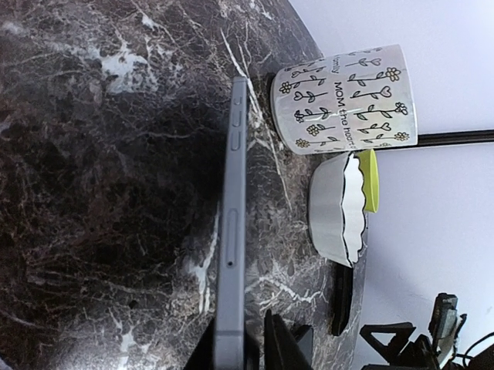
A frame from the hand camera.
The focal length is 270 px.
If the gripper were to line up with the patterned mug, would it shift left or right?
(a) left (b) right
b
Ignoring left-right and up-down, how far ahead of the fingers along the gripper's pointing direction is the patterned mug?
(a) 0.247 m (b) 0.473 m (c) 0.129 m
c
Report the depth value at the grey phone.
(a) 0.063 m (b) 0.114 m
a
